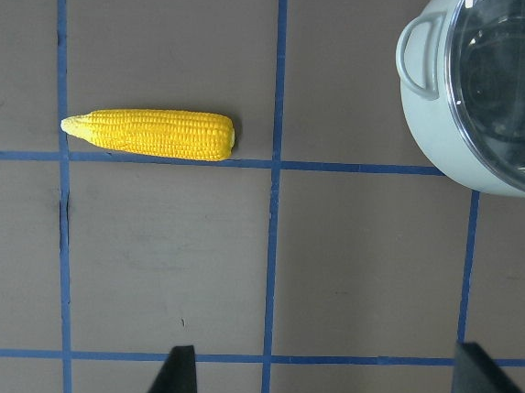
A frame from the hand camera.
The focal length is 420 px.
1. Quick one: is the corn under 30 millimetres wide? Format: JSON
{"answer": false}
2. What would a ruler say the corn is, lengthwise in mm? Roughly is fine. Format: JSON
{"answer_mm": 187}
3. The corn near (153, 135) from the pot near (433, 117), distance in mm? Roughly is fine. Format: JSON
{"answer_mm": 278}
